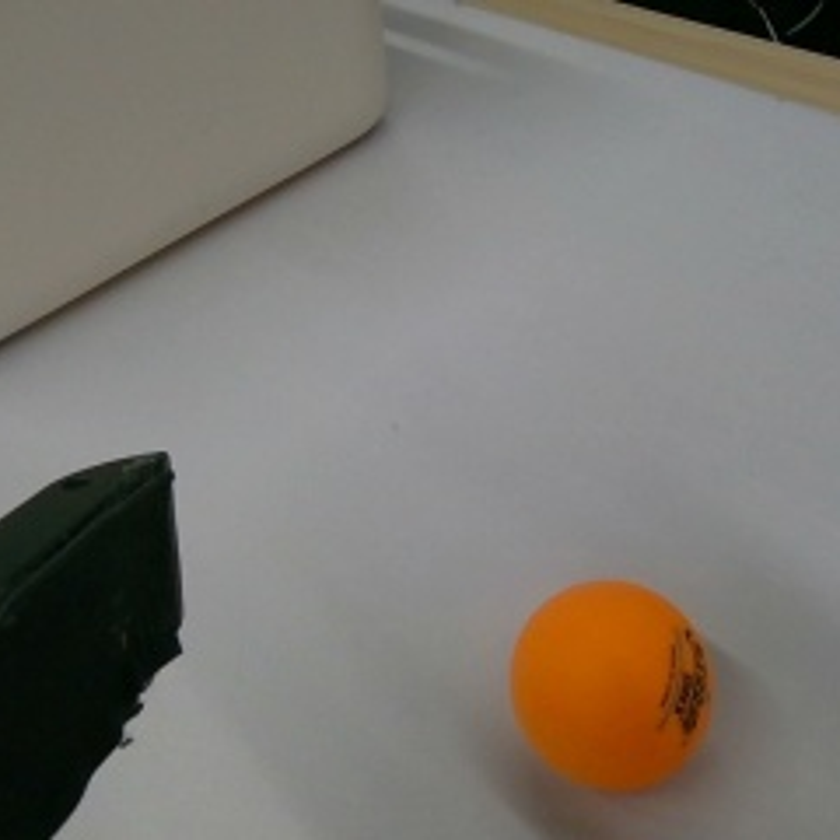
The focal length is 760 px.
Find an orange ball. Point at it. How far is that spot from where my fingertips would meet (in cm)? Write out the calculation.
Where the fingertips would meet: pixel (531, 463), depth ~ 11.2 cm
Orange ball: pixel (610, 673), depth ~ 14.0 cm
Ahead = object depth - fingertip depth = 14.0 - 11.2 = 2.8 cm
Right of the fingertips ~ 1.7 cm
Down from the fingertips ~ 4.0 cm
Distance = sqrt(ahead**2 + right**2 + down**2) = sqrt(2.8**2 + 1.7**2 + 4.0**2) = 5.2 cm
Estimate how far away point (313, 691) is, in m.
0.18
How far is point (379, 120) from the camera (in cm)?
35.0
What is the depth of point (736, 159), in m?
0.30
